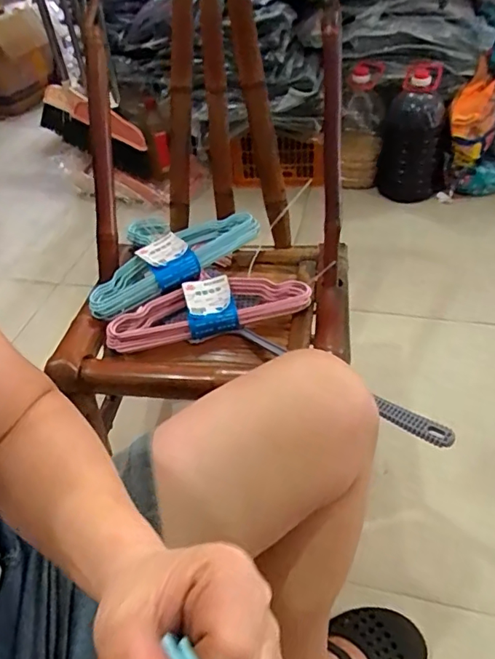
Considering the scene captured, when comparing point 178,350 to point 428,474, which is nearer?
point 178,350

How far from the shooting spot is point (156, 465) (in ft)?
1.473

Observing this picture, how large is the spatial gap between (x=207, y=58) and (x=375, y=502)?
75.8 centimetres

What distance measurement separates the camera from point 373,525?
0.820 m

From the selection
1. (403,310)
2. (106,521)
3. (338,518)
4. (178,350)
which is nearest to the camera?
(106,521)

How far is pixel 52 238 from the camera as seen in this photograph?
165.7 centimetres

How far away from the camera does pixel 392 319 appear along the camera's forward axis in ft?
3.784

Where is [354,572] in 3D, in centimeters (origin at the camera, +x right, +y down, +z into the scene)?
(16.0, 36.5, 77.2)

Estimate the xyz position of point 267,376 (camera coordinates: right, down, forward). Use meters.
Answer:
(0.018, 0.043, 0.470)

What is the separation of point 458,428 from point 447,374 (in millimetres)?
124

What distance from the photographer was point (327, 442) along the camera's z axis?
44.9cm

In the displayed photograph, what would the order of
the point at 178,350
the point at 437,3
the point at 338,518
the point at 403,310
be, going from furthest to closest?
the point at 437,3 > the point at 403,310 > the point at 178,350 > the point at 338,518

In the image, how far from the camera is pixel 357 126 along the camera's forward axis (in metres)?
1.495

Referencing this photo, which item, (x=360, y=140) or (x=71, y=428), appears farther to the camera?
(x=360, y=140)

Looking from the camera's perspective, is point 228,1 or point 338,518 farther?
point 228,1

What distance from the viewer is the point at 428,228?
4.497ft

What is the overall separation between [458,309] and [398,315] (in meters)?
0.138

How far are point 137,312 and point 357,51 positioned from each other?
3.774 ft

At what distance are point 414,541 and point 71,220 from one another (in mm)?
1394

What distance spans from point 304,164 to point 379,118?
0.870 feet

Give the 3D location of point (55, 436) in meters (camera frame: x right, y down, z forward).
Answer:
(-0.128, 0.071, 0.337)

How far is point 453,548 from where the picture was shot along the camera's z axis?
2.576ft

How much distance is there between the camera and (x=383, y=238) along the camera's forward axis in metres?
1.387
